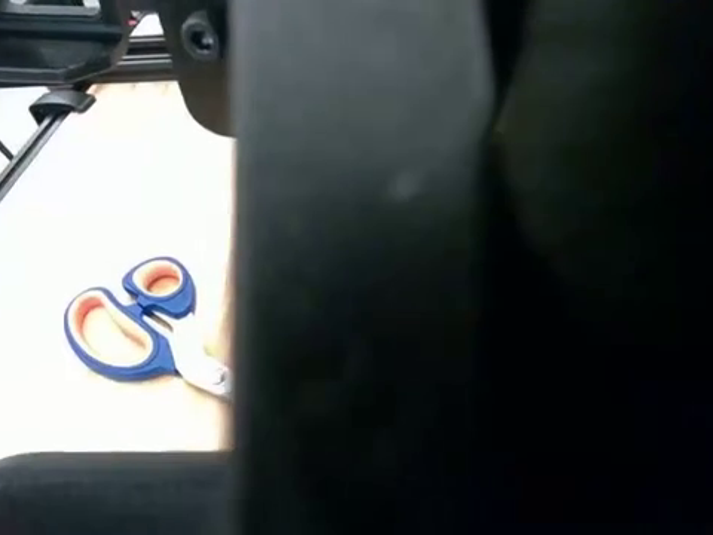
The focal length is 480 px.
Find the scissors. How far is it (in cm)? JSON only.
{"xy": [159, 283], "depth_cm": 30.6}
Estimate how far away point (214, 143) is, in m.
0.422
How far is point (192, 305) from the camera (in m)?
0.295
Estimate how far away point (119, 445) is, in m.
0.240
